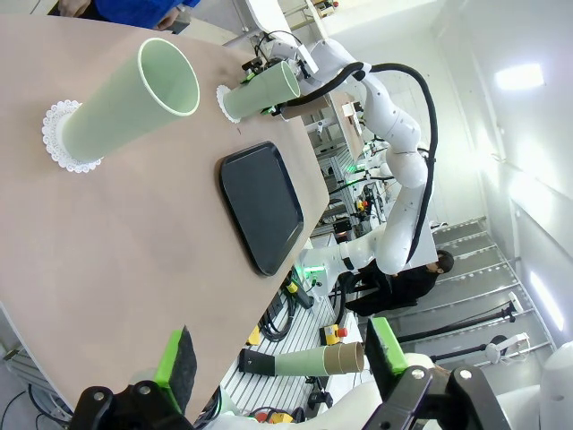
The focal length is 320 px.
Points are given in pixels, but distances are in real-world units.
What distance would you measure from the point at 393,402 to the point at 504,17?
400.1 cm

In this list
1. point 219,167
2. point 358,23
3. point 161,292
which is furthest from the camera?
point 358,23

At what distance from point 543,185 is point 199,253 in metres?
3.743

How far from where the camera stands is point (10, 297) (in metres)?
0.213

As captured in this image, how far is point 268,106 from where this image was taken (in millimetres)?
706

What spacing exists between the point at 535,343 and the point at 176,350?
3855 millimetres

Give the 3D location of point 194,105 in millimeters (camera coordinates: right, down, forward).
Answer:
(-83, -113, 295)

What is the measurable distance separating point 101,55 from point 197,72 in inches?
11.06

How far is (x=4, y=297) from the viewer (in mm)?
208

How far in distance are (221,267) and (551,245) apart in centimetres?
395.7

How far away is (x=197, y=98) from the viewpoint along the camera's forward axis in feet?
0.983

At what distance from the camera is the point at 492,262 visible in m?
3.888

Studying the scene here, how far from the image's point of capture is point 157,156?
0.462 meters

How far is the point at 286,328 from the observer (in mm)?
998

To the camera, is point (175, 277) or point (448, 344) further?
point (448, 344)

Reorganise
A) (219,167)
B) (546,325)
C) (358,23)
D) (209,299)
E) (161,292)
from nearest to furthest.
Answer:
(161,292)
(209,299)
(219,167)
(546,325)
(358,23)

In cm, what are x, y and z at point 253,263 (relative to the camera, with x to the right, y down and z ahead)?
(-5.3, 8.5, 65.4)

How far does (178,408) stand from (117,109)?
10.44 inches

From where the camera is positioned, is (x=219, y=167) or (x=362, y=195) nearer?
(x=219, y=167)

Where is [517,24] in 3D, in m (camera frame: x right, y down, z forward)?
(2.421, -2.017, 2.220)

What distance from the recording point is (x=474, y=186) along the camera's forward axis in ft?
14.333

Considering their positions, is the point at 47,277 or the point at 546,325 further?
the point at 546,325

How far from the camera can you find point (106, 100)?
0.861 feet
